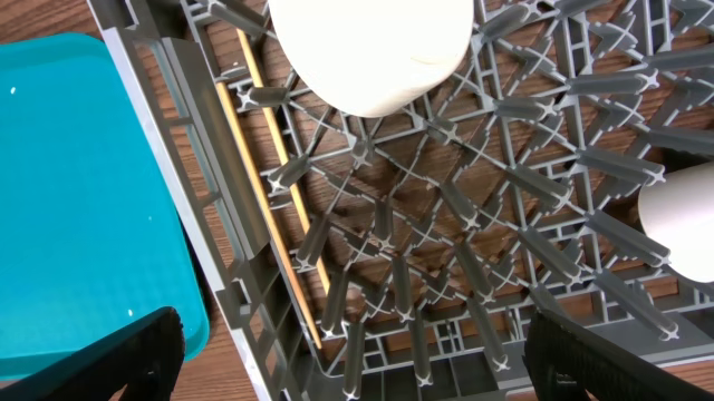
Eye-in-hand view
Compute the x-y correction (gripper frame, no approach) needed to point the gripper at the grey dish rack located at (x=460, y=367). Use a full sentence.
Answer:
Relative to where the gripper currently aims, the grey dish rack lies 3.6 inches right and 7.7 inches down.
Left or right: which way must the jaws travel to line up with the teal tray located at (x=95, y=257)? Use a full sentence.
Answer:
From the hand's current position, the teal tray is to the left.
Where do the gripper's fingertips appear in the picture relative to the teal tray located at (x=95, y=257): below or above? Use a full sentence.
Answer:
The gripper's fingertips appear below the teal tray located at (x=95, y=257) in the picture.
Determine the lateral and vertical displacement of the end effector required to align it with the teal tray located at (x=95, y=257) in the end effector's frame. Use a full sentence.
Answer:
The in-plane displacement from the gripper axis to the teal tray located at (x=95, y=257) amounts to 9.8 inches left and 4.9 inches down.
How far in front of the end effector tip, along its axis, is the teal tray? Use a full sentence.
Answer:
The forward offset of the teal tray from the gripper's fingertips along the approach axis is 8.5 inches.
